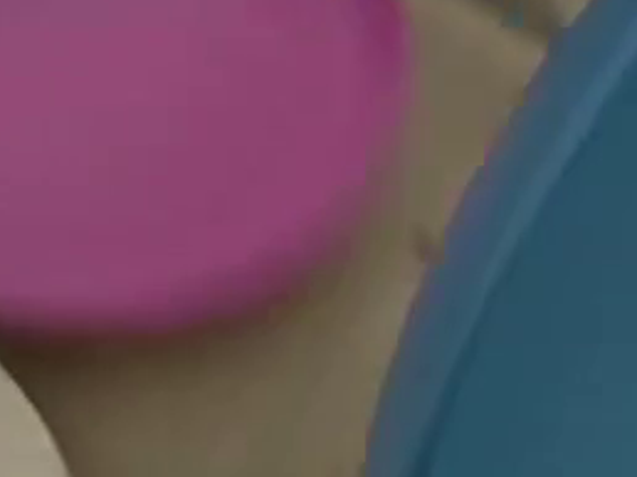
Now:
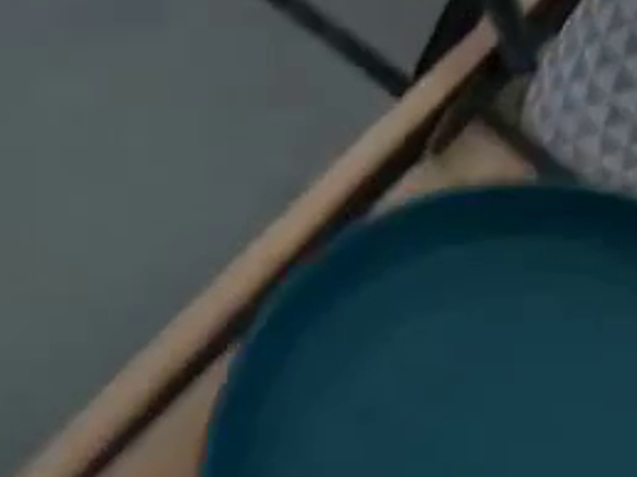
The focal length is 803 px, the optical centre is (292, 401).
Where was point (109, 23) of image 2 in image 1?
out of view
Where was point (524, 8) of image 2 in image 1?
out of view
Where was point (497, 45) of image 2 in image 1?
out of view
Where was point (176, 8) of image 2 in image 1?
out of view
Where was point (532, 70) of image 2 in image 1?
out of view
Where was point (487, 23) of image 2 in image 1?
out of view
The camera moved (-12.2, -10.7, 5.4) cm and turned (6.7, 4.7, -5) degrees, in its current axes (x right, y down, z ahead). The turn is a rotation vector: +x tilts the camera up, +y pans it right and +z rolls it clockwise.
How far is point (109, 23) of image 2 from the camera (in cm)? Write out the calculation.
Match in image 1: out of view, so can't triangulate
Estimated depth ≈ 145.0 cm
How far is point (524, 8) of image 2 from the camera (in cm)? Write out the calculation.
Match in image 1: out of view, so can't triangulate
Estimated depth ≈ 54.4 cm
